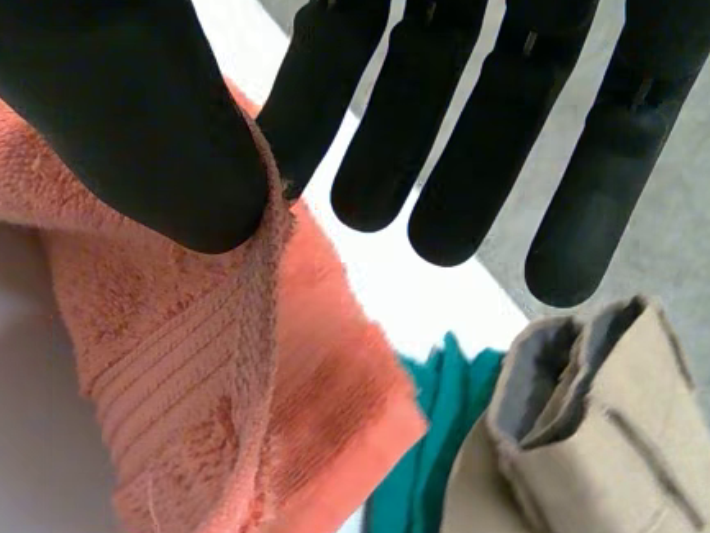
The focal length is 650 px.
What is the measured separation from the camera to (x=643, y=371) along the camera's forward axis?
10.43 inches

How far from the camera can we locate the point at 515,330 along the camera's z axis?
58.4cm

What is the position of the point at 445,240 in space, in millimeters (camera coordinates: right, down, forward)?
(18, -5, 131)

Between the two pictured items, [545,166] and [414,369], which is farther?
[545,166]

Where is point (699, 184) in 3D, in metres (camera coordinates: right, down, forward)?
(0.301, -0.071, 0.560)

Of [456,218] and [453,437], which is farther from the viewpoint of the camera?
[453,437]

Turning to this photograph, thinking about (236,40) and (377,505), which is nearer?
(377,505)

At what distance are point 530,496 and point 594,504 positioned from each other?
2.5 centimetres

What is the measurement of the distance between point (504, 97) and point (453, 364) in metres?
0.255

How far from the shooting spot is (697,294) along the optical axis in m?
0.585

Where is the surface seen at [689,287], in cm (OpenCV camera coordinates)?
(30.6, 2.0, 58.5)

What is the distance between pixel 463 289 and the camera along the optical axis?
0.545 metres

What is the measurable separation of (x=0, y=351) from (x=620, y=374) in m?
0.215

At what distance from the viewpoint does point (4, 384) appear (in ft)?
0.594

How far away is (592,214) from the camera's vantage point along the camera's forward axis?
116mm

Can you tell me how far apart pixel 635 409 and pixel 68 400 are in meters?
0.192

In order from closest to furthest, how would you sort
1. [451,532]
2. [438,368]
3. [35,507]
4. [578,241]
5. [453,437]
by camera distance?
[578,241], [35,507], [451,532], [453,437], [438,368]

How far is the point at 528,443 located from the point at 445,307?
0.267 metres

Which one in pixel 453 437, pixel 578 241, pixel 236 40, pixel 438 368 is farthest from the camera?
pixel 236 40

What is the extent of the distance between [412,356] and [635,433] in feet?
0.655

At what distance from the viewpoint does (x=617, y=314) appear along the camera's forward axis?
1.028 ft

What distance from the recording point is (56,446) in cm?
18.1

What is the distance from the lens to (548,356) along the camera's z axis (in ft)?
1.168
